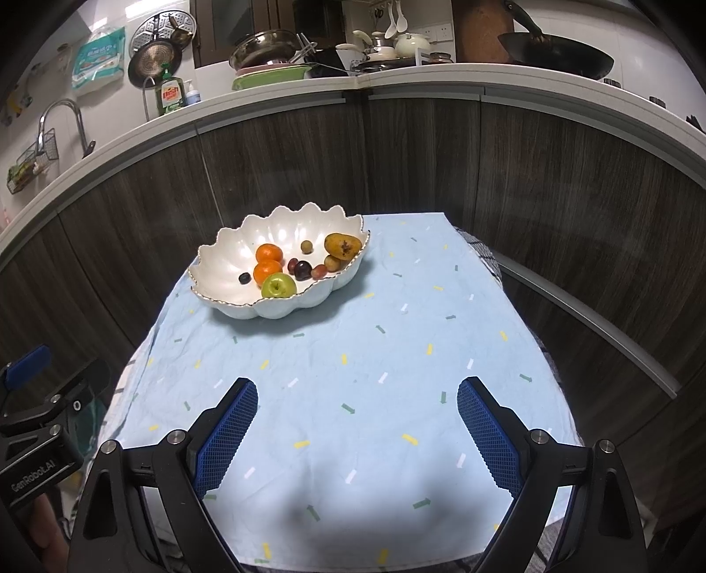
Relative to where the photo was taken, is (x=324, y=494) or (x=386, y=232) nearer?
(x=324, y=494)

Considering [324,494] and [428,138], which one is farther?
[428,138]

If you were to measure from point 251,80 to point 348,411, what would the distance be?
3.211ft

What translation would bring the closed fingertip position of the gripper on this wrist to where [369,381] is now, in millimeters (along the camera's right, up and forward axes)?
(13, -44, 145)

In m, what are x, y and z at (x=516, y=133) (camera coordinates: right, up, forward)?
(0.276, 0.293, 0.339)

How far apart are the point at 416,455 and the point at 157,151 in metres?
0.70

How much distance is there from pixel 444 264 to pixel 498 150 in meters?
0.25

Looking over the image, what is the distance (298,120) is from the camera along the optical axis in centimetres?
55.6

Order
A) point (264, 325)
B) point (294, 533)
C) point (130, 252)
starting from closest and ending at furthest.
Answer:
point (294, 533)
point (264, 325)
point (130, 252)

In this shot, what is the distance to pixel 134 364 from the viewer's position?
0.30m

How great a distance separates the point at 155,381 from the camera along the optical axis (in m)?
0.28

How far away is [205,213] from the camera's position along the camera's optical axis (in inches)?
21.75

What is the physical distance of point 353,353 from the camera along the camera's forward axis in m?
0.30

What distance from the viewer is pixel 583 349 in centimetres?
39.8

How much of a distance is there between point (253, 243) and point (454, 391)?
420 mm

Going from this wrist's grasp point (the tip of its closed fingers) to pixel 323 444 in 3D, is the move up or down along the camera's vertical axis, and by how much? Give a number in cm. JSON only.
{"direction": "down", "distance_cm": 9.2}

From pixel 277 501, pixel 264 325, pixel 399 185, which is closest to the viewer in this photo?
pixel 277 501

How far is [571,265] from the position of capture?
37.0cm

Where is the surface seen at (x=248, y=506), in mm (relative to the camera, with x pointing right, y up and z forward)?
(-94, -178, 175)

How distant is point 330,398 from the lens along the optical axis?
263 mm

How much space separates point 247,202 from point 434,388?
59.6 centimetres

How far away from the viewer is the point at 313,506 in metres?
0.18

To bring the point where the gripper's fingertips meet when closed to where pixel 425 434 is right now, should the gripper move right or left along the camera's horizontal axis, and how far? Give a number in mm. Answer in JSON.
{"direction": "right", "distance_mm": 61}

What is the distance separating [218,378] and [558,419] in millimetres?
381

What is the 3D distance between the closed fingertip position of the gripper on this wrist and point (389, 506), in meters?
0.14

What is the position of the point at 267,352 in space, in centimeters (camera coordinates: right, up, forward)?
(-10.9, -6.0, 31.7)

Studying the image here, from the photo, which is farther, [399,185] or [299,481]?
[399,185]
